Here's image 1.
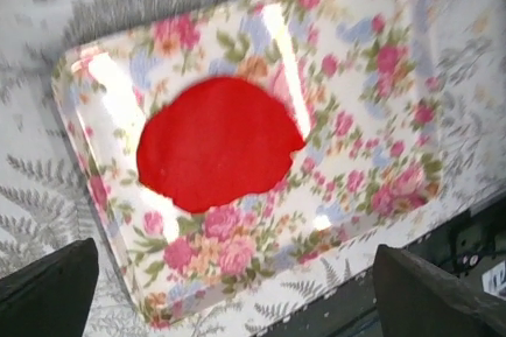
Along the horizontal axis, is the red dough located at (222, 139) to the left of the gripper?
yes
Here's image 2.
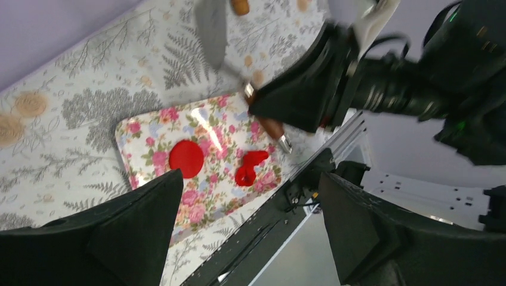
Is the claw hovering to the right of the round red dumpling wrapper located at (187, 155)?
yes
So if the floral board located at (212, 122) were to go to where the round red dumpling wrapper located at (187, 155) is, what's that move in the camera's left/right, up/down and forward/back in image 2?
3.8 cm left, 5.7 cm down, 3.6 cm back
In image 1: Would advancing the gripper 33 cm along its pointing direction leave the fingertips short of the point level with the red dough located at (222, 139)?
no
